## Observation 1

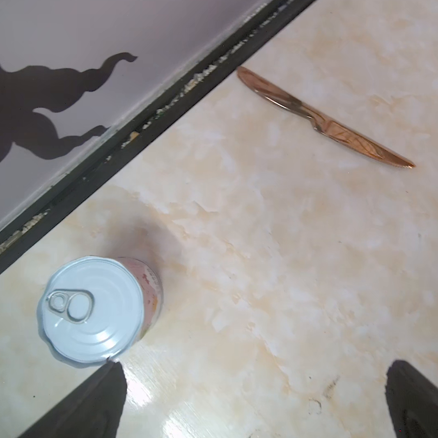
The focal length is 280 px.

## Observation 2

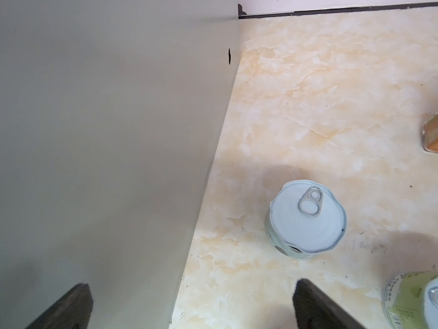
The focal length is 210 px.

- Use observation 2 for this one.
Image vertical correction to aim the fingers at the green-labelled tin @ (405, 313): down
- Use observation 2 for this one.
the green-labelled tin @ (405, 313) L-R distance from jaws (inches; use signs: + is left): -7.9
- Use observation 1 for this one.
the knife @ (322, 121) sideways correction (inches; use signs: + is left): -3.2
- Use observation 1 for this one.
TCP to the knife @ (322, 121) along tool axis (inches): 10.0
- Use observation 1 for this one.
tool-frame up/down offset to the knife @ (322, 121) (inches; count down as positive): -1.8
